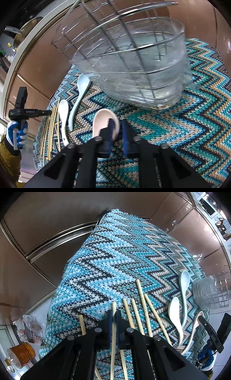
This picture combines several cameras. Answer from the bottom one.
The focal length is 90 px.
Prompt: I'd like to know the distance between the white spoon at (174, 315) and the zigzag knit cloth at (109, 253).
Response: 178 millimetres.

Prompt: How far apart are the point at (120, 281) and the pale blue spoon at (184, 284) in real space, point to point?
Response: 174 millimetres.

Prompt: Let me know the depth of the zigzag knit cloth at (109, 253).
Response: 153 millimetres.

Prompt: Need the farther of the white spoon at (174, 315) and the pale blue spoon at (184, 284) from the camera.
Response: The pale blue spoon.

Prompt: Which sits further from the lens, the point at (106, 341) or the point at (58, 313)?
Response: The point at (58, 313).

